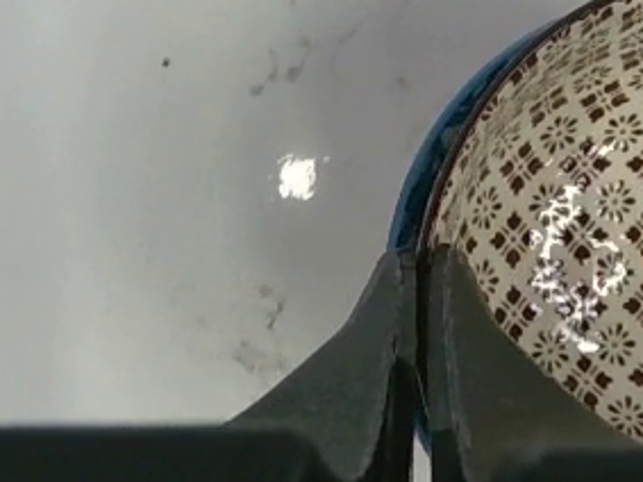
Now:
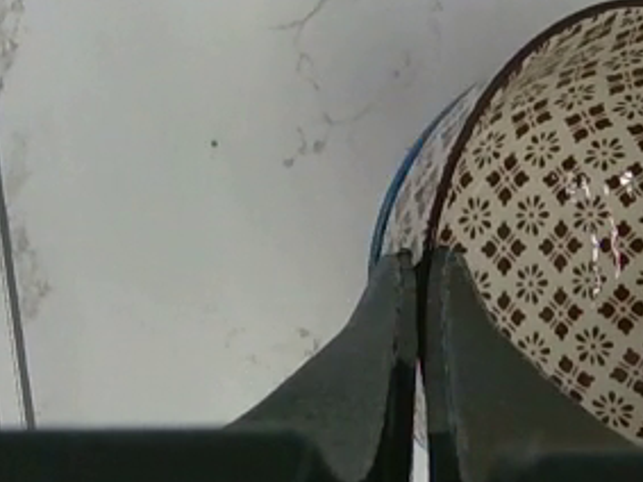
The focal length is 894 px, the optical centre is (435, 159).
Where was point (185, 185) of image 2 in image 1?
[127, 111]
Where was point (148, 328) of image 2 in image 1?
[73, 283]
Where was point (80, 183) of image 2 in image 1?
out of view
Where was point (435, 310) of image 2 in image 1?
on the gripper
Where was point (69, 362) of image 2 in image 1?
out of view
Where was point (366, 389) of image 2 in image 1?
on the gripper
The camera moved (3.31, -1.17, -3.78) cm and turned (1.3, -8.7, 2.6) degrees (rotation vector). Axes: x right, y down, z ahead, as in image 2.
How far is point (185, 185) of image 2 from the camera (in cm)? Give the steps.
Same point in image 1: (127, 111)
Lens distortion: small
Without the rotation = (127, 111) rotated by (-1.3, 8.7, -2.6) degrees = (271, 143)
Disparity in x = 271 − 185 = 86 px
Pixels from centre = 271 − 435 = -164 px
Depth = (focal length × move right − pixels from centre × move ahead) / disparity = (894 × 3.31 − (-164) × (-3.78)) / 86 = (2959.14 − 619.92) / 86 = 2339.22 / 86 = 27.2 cm
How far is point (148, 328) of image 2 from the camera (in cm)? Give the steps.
Same point in image 1: (73, 283)
Lens distortion: small
Without the rotation = (73, 283) rotated by (-1.3, 8.7, -2.6) degrees = (228, 310)
Disparity in x = 228 − 148 = 80 px
Pixels from centre = 228 − 435 = -207 px
Depth = (focal length × move right − pixels from centre × move ahead) / disparity = (894 × 3.31 − (-207) × (-3.78)) / 80 = (2959.14 − 782.46) / 80 = 2176.68 / 80 = 27.2 cm
